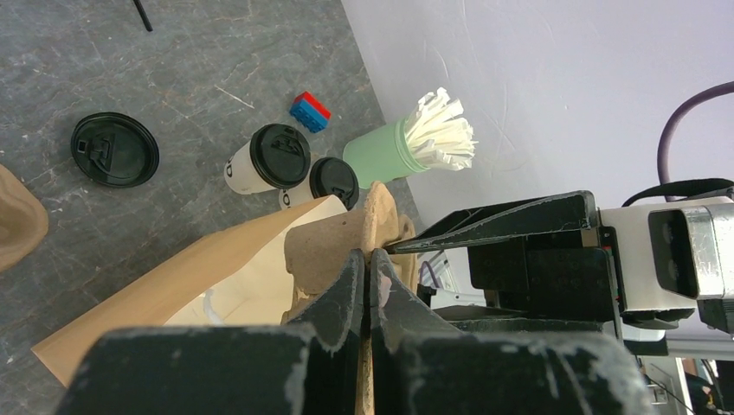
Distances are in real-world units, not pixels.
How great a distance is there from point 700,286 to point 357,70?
2.589ft

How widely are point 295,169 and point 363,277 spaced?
41.3cm

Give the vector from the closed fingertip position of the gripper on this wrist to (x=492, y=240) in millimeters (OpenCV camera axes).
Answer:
(75, 1, 80)

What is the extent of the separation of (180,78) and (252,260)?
39.8 cm

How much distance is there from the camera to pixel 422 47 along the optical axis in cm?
81.9

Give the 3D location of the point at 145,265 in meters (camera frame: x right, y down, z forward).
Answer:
(-0.280, 0.070, 0.457)

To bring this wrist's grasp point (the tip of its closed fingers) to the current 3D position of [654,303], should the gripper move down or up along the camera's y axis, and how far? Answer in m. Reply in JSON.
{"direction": "down", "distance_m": 0.033}

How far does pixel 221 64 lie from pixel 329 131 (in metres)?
0.23

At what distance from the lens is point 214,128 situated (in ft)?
1.84

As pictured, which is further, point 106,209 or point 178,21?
point 178,21

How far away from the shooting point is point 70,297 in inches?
15.64

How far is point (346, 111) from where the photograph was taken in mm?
793

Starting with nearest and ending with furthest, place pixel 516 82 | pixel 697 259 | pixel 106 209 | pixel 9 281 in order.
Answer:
pixel 697 259 → pixel 9 281 → pixel 106 209 → pixel 516 82

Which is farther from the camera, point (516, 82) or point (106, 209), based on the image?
point (516, 82)

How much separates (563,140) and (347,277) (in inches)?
28.86

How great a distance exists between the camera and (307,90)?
0.72m

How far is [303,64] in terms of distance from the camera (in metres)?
0.72

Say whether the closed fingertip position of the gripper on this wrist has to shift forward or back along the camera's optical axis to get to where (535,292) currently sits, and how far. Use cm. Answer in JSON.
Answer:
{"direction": "forward", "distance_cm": 9.1}

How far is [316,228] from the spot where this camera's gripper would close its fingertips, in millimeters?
52

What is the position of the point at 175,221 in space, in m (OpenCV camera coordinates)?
(-0.262, 0.017, 0.492)

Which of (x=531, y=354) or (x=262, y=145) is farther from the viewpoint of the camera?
(x=262, y=145)

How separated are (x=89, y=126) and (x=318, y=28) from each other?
1.624 feet

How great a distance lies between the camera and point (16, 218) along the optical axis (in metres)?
0.33

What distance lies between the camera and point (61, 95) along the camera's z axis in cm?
42.7

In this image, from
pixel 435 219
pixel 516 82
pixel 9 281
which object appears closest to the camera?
pixel 9 281

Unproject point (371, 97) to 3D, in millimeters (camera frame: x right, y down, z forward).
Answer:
(-3, -259, 868)

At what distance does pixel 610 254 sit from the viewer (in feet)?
0.69
